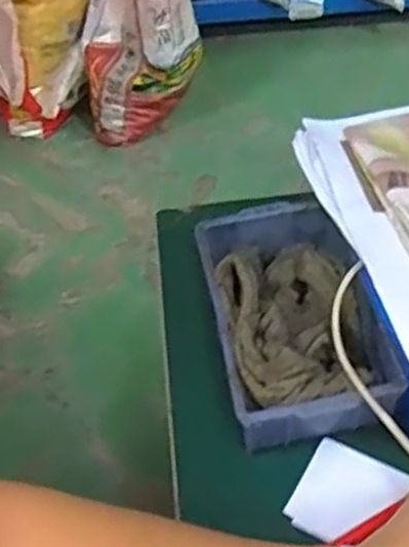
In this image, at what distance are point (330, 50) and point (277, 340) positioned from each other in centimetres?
156.9

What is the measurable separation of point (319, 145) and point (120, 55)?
129.1cm

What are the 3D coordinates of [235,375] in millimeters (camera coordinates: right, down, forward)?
(17, 56, 395)

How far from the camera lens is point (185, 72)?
163.5 cm

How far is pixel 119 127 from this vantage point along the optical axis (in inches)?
67.56

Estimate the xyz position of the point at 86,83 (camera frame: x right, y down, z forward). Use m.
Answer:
(-0.279, -0.452, 1.727)

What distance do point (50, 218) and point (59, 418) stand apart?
50.0 centimetres

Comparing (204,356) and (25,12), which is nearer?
(204,356)

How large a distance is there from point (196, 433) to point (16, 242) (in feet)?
4.045

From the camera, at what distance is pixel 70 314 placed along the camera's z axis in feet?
4.760

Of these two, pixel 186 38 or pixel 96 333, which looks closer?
pixel 96 333

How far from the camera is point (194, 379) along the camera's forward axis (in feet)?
1.508

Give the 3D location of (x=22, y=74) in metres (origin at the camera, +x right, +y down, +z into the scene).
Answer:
(-0.372, -0.408, 1.493)

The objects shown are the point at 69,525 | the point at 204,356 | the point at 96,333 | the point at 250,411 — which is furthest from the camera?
the point at 96,333

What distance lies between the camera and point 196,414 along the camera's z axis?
0.446 m

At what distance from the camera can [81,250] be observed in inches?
62.11

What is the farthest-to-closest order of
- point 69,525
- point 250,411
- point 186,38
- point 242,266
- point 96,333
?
1. point 186,38
2. point 96,333
3. point 242,266
4. point 250,411
5. point 69,525

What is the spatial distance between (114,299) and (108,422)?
0.817 feet

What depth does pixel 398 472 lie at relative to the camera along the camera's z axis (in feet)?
1.319

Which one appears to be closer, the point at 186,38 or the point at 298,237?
the point at 298,237

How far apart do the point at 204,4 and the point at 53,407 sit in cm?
107.3

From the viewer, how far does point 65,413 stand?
1.315m

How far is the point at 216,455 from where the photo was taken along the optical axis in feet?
1.410
